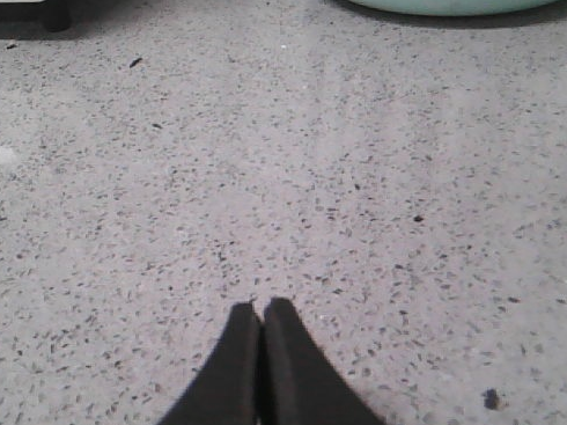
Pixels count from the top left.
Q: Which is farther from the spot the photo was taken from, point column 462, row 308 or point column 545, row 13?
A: Point column 545, row 13.
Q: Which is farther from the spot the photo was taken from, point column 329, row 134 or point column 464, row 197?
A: Point column 329, row 134.
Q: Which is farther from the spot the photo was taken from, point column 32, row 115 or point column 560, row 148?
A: Point column 32, row 115.
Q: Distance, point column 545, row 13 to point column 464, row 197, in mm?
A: 179 mm.
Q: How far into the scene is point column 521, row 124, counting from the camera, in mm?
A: 242 mm.
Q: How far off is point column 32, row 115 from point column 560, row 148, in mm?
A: 239 mm.
